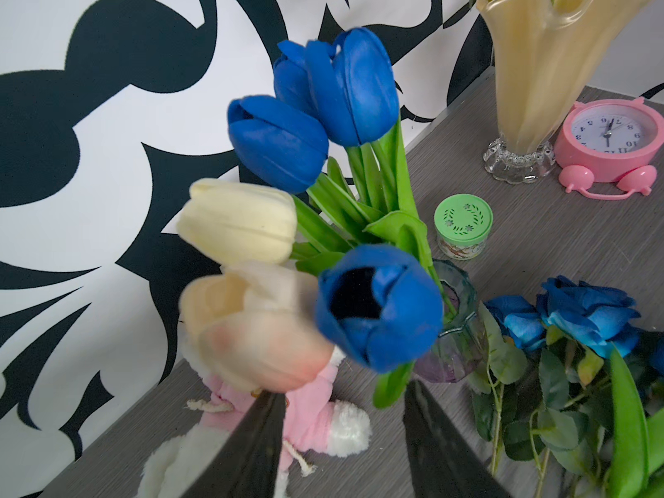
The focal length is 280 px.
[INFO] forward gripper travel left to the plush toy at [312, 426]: 110 millimeters.
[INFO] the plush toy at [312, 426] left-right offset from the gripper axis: 27 millimeters to the left.
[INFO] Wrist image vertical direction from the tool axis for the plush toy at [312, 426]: Down.
